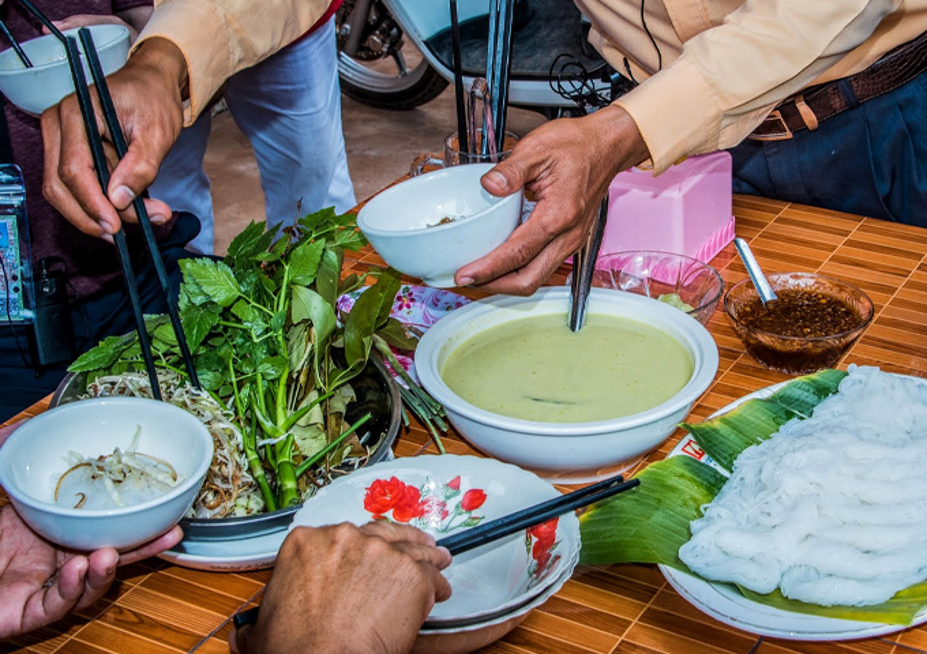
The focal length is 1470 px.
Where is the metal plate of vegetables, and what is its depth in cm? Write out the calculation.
Location: (270, 371)
Endpoints: (186, 540), (352, 215)
Size in pixels = √((352 - 186)² + (540 - 215)²) = 365 px
True size ≈ 26.2 cm
Depth = focal length · true size / size in pixels = 1470 · 26.2 / 365 = 105.5 cm
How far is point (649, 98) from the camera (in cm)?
115.6
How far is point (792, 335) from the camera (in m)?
1.142
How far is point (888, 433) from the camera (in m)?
0.973
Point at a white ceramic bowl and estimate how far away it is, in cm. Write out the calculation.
Location: (566, 438)
Endpoints: (421, 380), (702, 391)
Size in pixels = √((702 - 421)² + (391 - 380)²) = 281 px
True size ≈ 19.4 cm
Depth = focal length · true size / size in pixels = 1470 · 19.4 / 281 = 101.5 cm
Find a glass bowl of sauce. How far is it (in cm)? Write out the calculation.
Location: (799, 320)
Endpoints: (731, 322), (871, 319)
Size in pixels = √((871 - 731)² + (322 - 319)²) = 140 px
True size ≈ 11.2 cm
Depth = focal length · true size / size in pixels = 1470 · 11.2 / 140 = 117.6 cm
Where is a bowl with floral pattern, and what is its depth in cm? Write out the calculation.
Location: (454, 512)
Endpoints: (337, 480), (571, 567)
Size in pixels = √((571 - 337)² + (567 - 480)²) = 250 px
True size ≈ 16.3 cm
Depth = focal length · true size / size in pixels = 1470 · 16.3 / 250 = 95.8 cm
